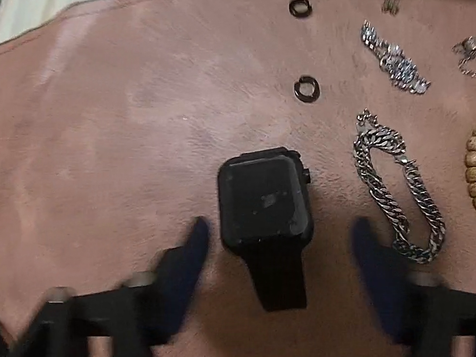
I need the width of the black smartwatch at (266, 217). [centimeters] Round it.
3
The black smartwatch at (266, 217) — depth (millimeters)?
101
